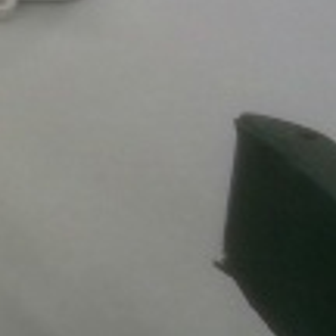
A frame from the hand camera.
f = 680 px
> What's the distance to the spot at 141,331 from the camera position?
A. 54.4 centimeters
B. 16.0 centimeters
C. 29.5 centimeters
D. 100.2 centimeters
B
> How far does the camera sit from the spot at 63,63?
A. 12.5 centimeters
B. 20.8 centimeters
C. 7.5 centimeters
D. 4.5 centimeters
B
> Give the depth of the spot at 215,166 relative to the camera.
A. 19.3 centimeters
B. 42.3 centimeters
A
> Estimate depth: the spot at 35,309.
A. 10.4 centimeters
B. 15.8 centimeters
B
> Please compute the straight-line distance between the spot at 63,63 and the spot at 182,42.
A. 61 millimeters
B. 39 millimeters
B
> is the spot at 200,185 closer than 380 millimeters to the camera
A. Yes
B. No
A
